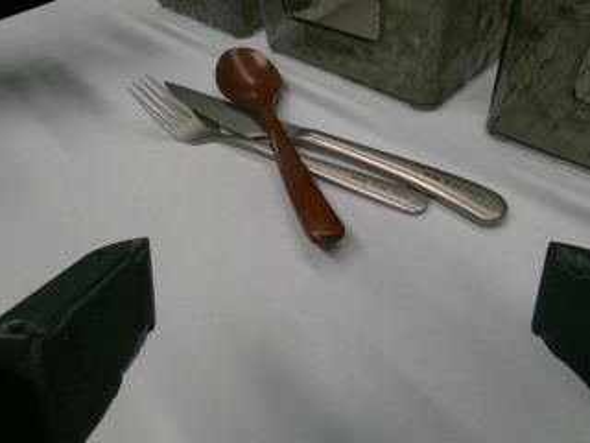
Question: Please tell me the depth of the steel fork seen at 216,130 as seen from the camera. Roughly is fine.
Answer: 9 inches

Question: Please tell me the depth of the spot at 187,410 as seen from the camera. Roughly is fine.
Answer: 5 inches

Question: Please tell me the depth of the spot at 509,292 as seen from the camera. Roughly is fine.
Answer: 6 inches

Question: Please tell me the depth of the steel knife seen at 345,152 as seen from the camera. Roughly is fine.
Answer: 8 inches

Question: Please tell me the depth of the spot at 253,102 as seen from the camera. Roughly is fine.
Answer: 9 inches

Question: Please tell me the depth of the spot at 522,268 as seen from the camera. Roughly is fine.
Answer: 6 inches

